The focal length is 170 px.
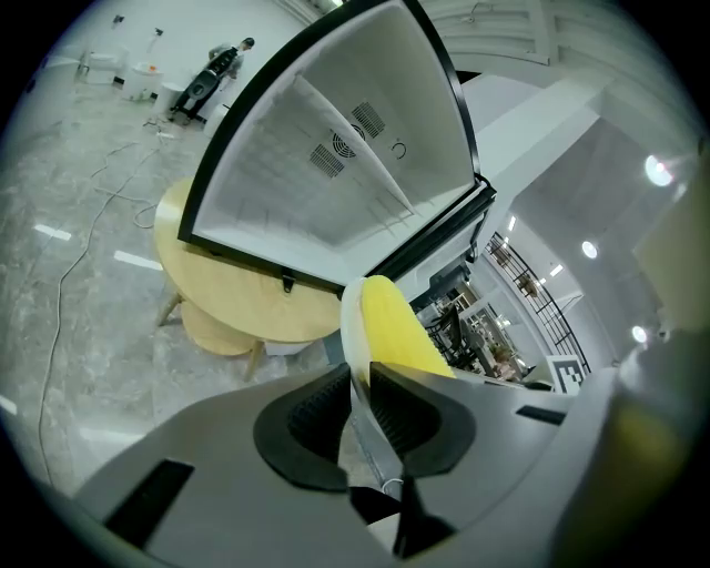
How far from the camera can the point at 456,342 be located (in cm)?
147.2

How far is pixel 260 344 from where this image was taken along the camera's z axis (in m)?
0.570

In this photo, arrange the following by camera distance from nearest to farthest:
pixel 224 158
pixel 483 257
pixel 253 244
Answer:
1. pixel 224 158
2. pixel 253 244
3. pixel 483 257

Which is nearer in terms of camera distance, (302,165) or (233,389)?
(302,165)

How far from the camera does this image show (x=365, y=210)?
0.491m

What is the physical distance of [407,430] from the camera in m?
0.064

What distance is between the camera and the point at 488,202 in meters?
0.308

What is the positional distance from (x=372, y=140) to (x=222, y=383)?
3.675 ft

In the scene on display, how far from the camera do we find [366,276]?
462mm

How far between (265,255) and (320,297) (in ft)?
0.596

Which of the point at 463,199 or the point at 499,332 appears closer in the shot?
the point at 463,199

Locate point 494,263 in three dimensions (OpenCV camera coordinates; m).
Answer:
(4.666, -0.673, 4.732)

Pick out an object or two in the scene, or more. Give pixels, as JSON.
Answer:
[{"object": "corn", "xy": [402, 330]}]

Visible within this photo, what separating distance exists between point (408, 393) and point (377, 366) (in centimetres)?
3.1

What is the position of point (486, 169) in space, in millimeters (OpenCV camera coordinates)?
(441, -388, 418)

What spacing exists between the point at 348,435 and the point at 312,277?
84.3 centimetres

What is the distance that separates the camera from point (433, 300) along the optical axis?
196.6 centimetres

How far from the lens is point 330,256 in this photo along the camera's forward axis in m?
0.479
